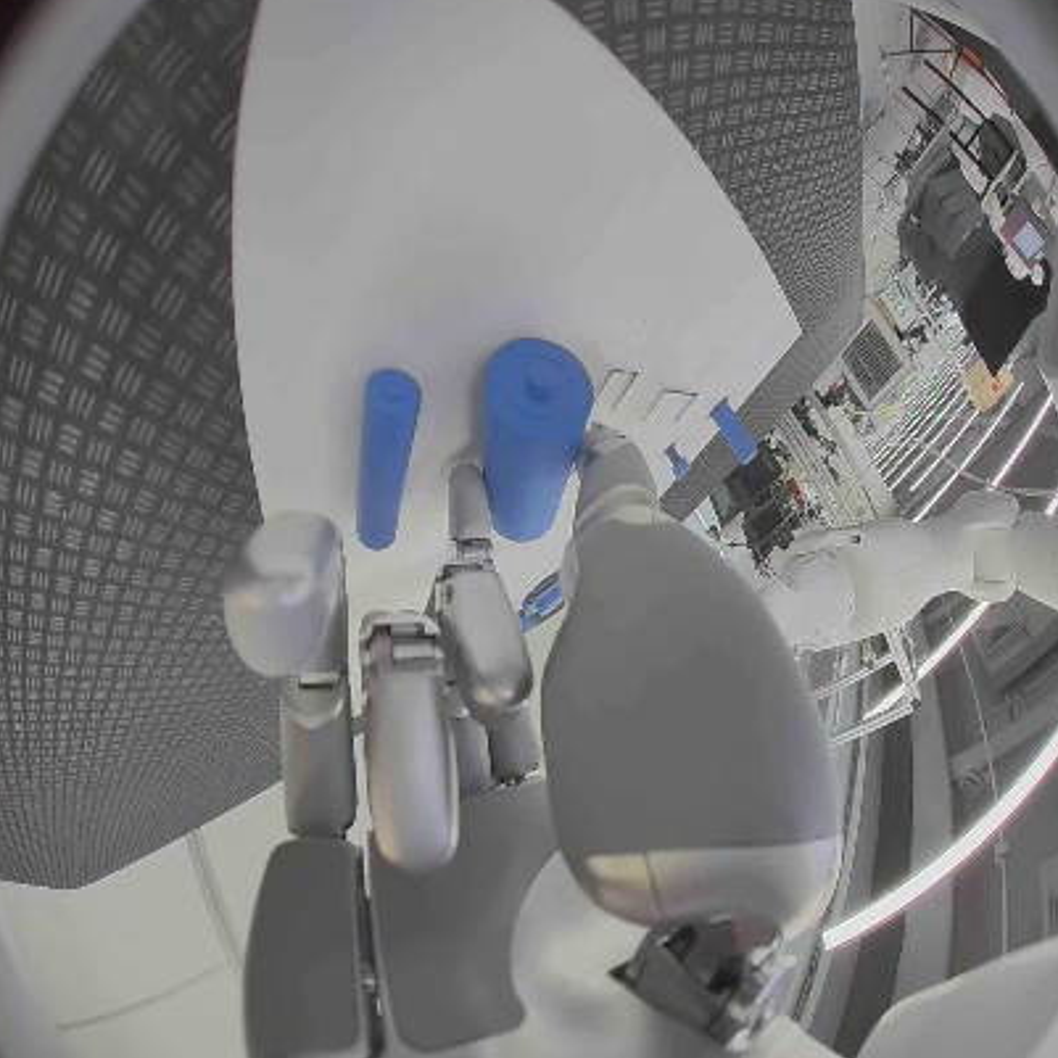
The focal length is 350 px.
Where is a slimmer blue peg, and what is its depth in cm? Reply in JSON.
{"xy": [386, 455], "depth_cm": 8.4}
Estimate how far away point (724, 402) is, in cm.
24.3
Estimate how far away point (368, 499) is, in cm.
9.4
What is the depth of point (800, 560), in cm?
33.8
